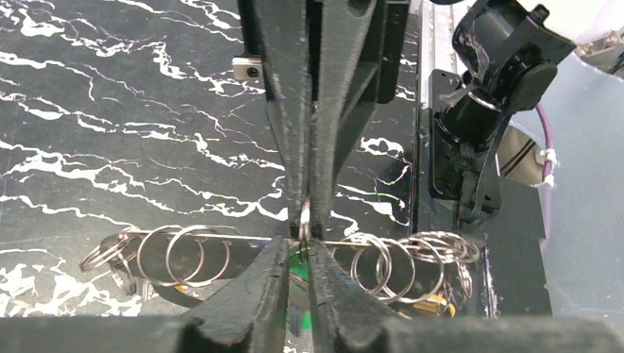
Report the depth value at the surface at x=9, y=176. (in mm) about 315 mm
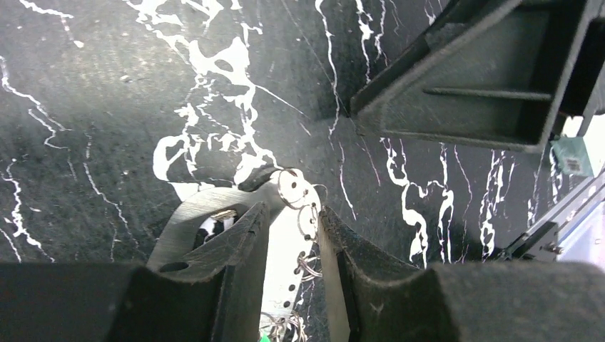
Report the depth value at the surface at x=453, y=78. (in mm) about 137 mm
